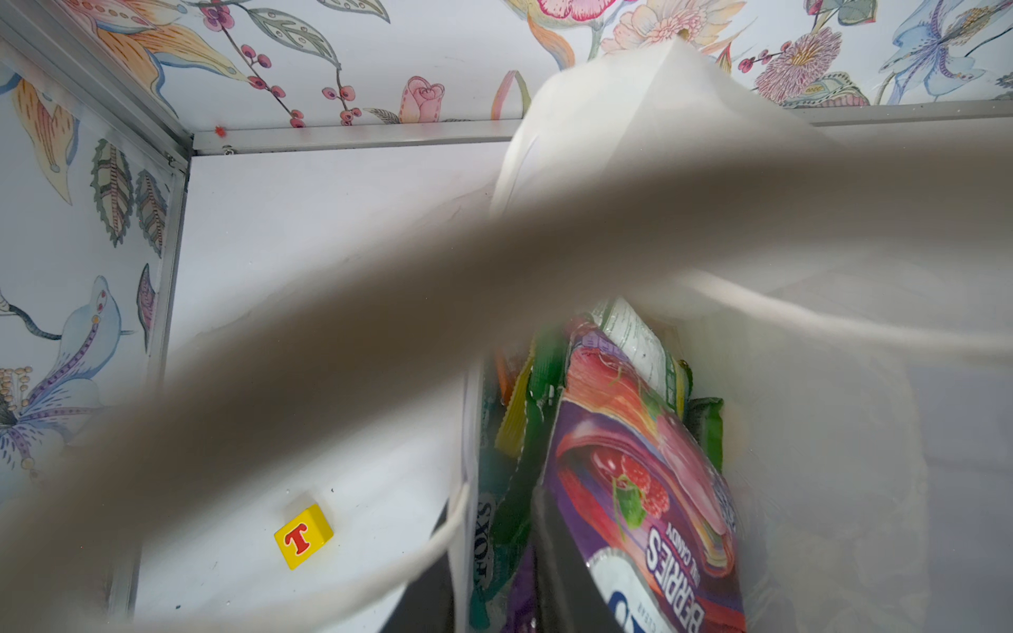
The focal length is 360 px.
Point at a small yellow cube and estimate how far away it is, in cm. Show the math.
Location: (300, 539)
Edges: (291, 521), (315, 552)
Span in the image = sqrt((315 - 291)^2 + (552 - 521)^2) = 39 px
Real span ≈ 2.9 cm
Distance from the camera = focal length * real span / span in the image = 360 * 2.9 / 39 = 26.8 cm
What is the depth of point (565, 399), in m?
0.155
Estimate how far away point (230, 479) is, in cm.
29.9
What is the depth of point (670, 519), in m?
0.149
